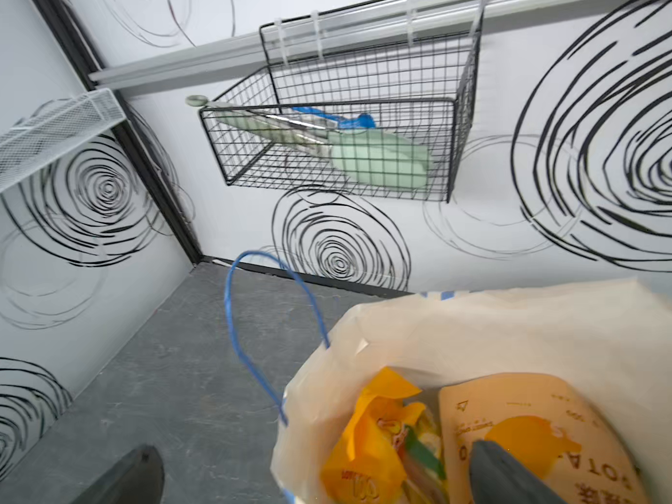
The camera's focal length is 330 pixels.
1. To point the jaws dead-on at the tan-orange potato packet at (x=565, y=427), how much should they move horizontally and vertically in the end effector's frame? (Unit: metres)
0.234 metres right, 0.167 metres down
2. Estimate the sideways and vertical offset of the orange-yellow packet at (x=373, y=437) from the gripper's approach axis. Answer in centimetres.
5.1 centimetres right, 14.6 centimetres down
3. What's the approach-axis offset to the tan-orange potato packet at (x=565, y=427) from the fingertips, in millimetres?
about 144 millimetres
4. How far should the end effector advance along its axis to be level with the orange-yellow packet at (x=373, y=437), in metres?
about 0.119 metres
